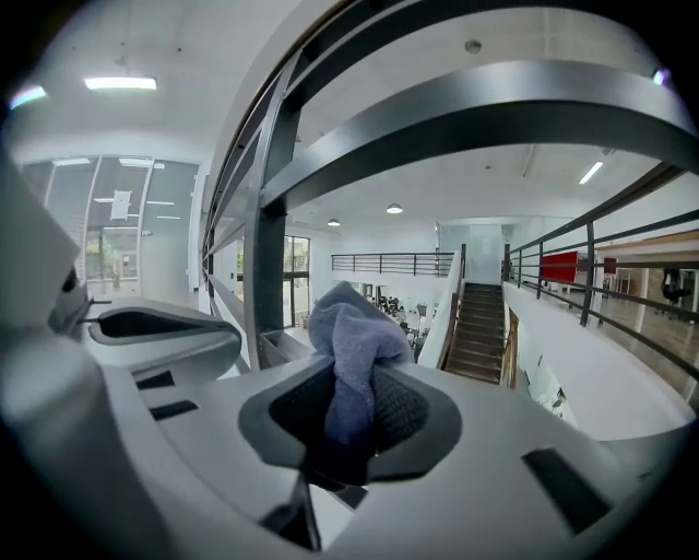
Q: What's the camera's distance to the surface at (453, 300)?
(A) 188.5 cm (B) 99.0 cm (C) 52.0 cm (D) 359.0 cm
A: (D) 359.0 cm
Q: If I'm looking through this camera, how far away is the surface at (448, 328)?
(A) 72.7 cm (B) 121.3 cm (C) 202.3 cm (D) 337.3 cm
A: (D) 337.3 cm
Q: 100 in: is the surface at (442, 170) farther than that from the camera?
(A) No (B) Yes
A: (B) Yes
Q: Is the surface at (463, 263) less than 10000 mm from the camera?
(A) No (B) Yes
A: (B) Yes
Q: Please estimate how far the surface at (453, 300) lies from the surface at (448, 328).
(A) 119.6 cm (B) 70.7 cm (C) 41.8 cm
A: (B) 70.7 cm
